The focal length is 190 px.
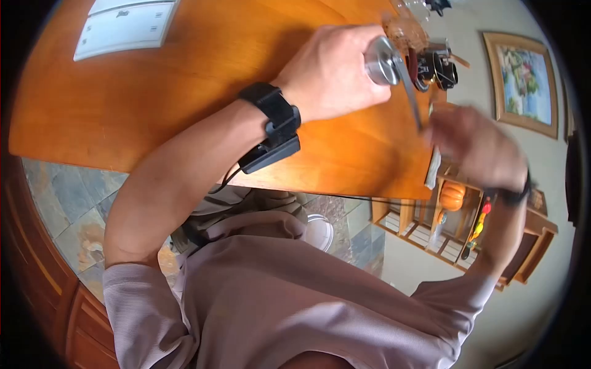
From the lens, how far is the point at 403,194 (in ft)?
1.438

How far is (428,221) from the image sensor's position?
129.2 cm

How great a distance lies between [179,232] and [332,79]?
360 mm

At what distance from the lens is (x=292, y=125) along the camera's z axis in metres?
0.157

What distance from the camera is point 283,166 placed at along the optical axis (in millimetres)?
249

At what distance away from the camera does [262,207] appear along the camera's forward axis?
416 mm

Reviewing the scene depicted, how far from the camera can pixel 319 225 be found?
105.1cm

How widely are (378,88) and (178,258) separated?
1.416 feet

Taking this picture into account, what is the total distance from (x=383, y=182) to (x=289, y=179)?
0.235 meters

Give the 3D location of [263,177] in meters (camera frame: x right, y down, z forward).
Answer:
(-0.035, -0.002, 0.240)

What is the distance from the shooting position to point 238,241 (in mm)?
323

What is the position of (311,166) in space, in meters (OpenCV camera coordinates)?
(0.029, -0.018, 0.271)

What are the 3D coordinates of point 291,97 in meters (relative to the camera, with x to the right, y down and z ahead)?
(0.000, -0.067, 0.147)

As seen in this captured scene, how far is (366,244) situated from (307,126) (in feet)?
6.051

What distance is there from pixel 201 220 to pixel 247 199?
0.373 feet

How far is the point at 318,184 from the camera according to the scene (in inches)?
11.42

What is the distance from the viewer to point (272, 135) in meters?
0.153
